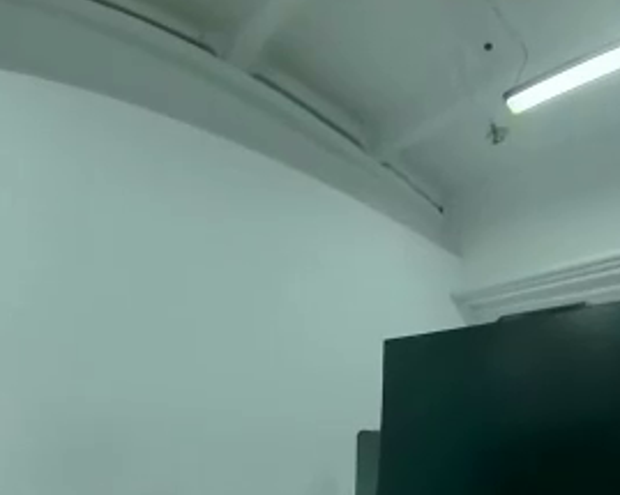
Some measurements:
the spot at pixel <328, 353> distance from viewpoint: 1956 millimeters
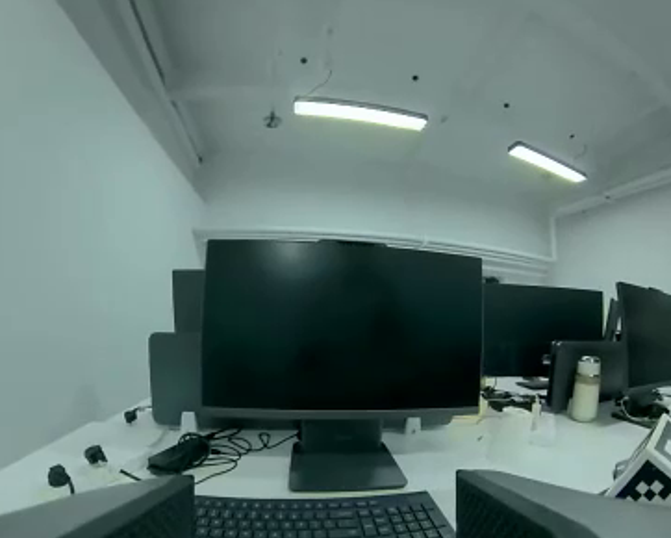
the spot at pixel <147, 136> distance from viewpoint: 2024 millimeters
